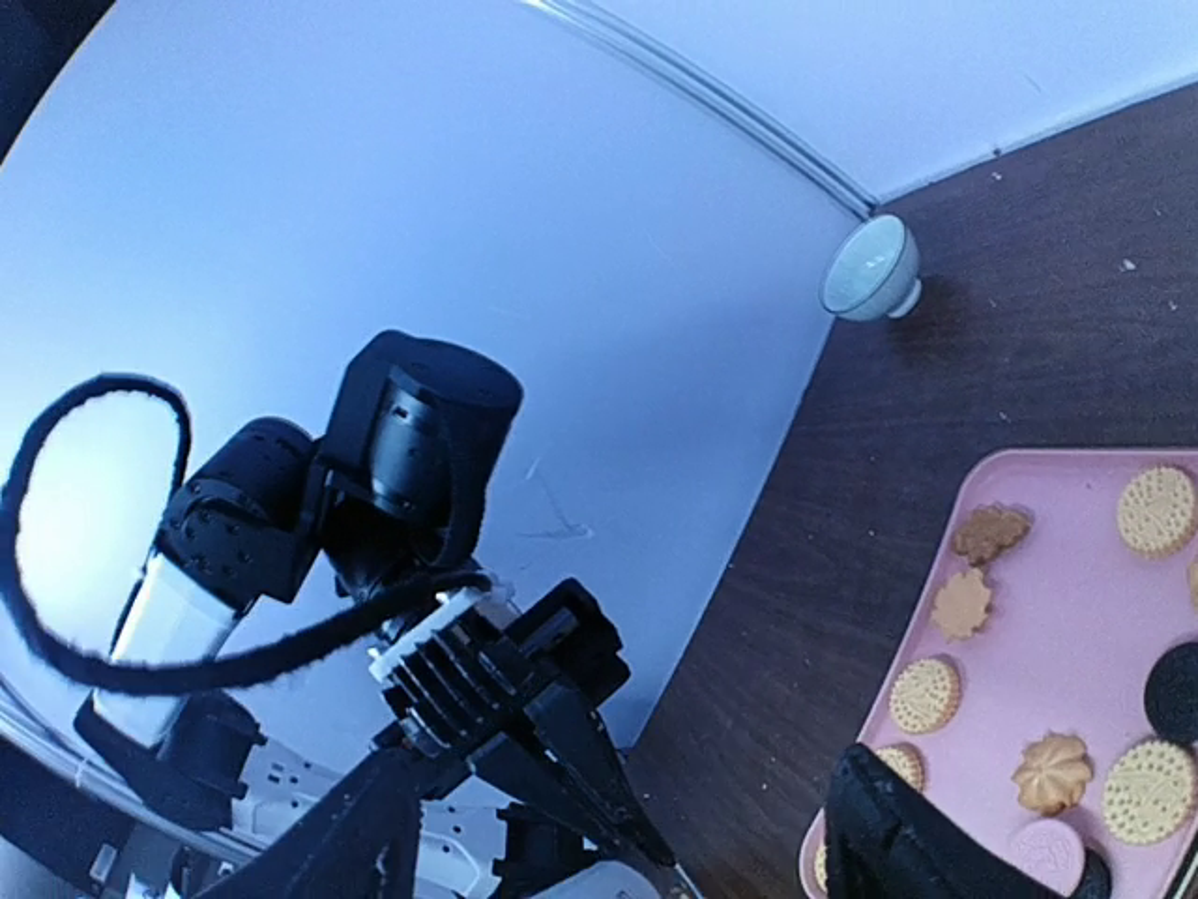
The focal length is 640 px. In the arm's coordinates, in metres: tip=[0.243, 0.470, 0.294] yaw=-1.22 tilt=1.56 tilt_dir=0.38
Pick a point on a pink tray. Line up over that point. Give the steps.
Pink tray: pixel (1071, 628)
Spot straight below the gripper: (1164, 875)
Gap right in the image ≈ 0.028 m (measured parallel to the ground, though from here the point appears left of the landing spot)
Gap up in the image ≈ 0.139 m
Image right, in the arm's axes = (cos(yaw), sin(yaw)) = (cos(-1.22), sin(-1.22)) = (0.344, -0.939)
Image up, in the arm's axes = (-sin(yaw), cos(yaw)) = (0.939, 0.344)
Move = gap right × image right + gap up × image up = 0.028 × (0.344, -0.939) + 0.139 × (0.939, 0.344) = (0.140, 0.022) m
Goal = tip + move = (0.243, 0.470) + (0.140, 0.022) = (0.383, 0.492) m
Distance to move = √(0.140² + 0.022²) = 0.142 m
Lined up before the move (within 0.02 m)? 0.142 ≥ 0.02, so no
